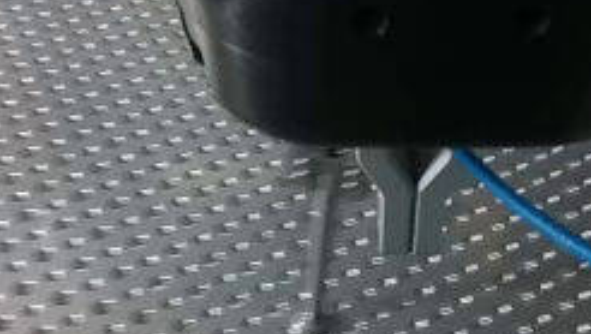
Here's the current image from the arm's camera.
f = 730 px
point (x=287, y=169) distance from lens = 41.6 centimeters.
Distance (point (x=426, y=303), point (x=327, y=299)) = 5.0 centimeters.
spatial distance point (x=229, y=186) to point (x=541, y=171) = 18.1 centimeters.
